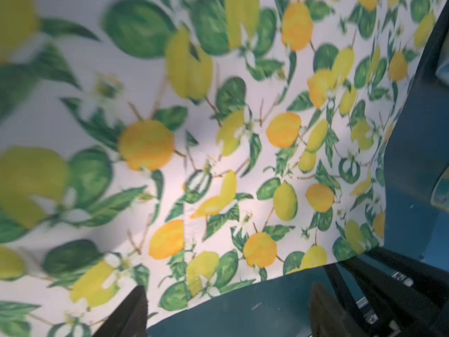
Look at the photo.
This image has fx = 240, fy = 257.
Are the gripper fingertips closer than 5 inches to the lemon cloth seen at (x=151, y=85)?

Yes.

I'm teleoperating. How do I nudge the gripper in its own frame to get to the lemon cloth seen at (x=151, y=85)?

1.3 inches left; 2.5 inches up; 1.3 inches forward.

